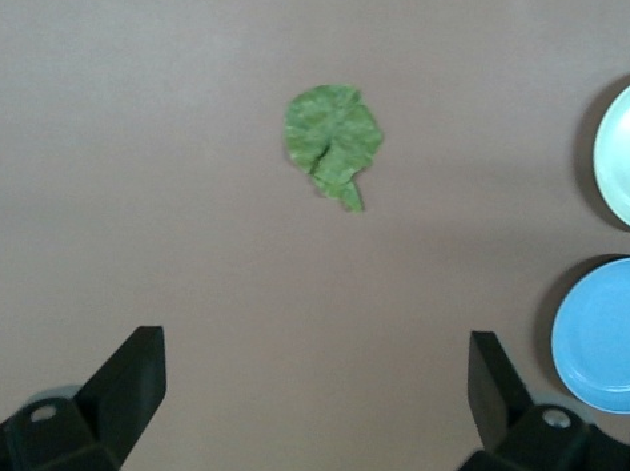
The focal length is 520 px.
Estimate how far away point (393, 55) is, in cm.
58.9
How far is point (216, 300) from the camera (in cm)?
61.1
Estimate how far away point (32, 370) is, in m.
0.611
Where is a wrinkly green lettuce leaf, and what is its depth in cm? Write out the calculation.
Location: (333, 136)
Endpoints: (317, 187), (345, 86)
Size in the image = √((345 − 317)² + (187 − 86)²) = 105 px
Physical size ≈ 12.0 cm
Depth = focal length × physical size / size in the image = 520 × 12.0 / 105 = 59.4 cm
